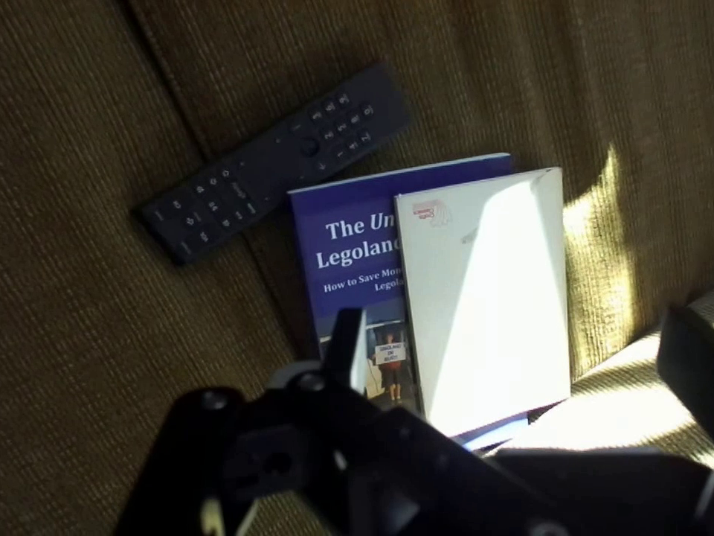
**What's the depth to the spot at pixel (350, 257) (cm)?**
36.2 cm.

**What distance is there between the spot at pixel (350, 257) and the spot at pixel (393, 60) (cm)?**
13.0 cm.

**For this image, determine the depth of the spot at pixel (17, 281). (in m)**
0.341 m.

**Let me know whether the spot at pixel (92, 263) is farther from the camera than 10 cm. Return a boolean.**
True

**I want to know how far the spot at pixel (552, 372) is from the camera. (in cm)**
41.9 cm.

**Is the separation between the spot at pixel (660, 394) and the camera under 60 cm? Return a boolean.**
True

